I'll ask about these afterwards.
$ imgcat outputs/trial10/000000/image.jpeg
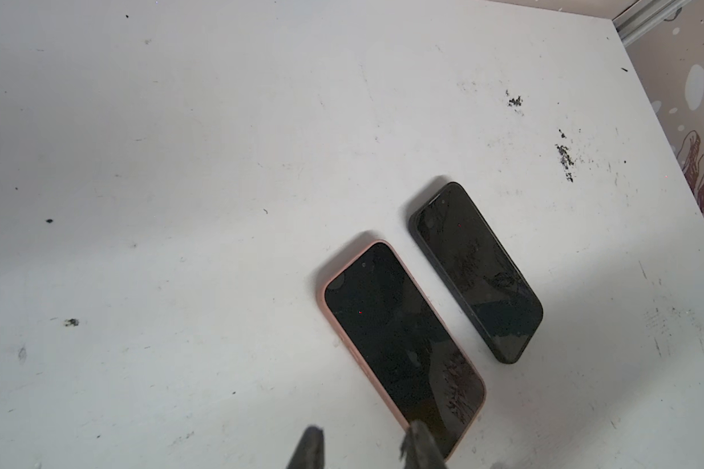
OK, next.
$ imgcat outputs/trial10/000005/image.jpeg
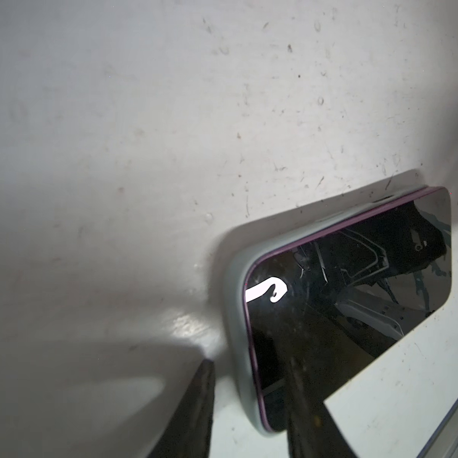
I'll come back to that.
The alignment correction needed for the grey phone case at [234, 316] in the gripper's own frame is 0.004 metres left and 0.019 metres up.
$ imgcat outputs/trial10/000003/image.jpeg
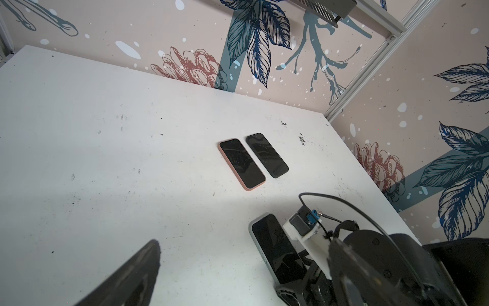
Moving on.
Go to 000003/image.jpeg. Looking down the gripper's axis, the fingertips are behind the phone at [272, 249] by 0.164 metres.
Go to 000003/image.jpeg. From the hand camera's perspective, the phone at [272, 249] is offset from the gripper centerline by 0.236 metres down.
